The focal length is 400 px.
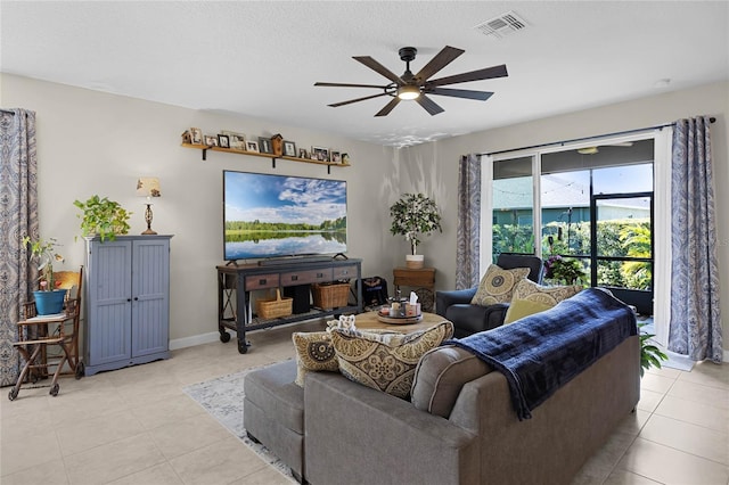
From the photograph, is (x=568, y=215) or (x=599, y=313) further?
(x=568, y=215)

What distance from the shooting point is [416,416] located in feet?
4.73

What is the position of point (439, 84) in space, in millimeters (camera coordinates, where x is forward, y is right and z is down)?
(2766, 514, -1087)

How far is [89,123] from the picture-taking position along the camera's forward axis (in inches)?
151

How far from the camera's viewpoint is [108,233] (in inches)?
140

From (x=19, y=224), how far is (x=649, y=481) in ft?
15.7

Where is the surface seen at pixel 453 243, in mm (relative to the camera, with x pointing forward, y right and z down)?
(5832, 1299, 8)

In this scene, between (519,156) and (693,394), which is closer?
(693,394)

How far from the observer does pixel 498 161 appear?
17.8 feet

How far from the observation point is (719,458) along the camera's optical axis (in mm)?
2244

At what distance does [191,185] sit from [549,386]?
4097 mm

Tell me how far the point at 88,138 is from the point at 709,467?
5276mm

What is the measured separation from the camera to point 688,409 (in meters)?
2.84

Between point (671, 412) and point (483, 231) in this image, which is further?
point (483, 231)

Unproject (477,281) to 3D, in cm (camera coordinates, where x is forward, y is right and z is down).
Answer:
(545, 154, 53)

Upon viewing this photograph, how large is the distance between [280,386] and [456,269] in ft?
13.0

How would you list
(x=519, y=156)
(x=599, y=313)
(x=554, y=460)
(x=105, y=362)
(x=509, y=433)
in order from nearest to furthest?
1. (x=509, y=433)
2. (x=554, y=460)
3. (x=599, y=313)
4. (x=105, y=362)
5. (x=519, y=156)

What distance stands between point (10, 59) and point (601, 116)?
5.56m

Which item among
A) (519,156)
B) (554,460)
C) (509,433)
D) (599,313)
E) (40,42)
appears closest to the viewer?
(509,433)

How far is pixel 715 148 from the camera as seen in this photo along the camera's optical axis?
12.5ft

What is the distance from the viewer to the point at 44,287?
340 cm

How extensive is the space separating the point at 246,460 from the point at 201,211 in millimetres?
3066

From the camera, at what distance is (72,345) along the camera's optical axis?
3592 mm
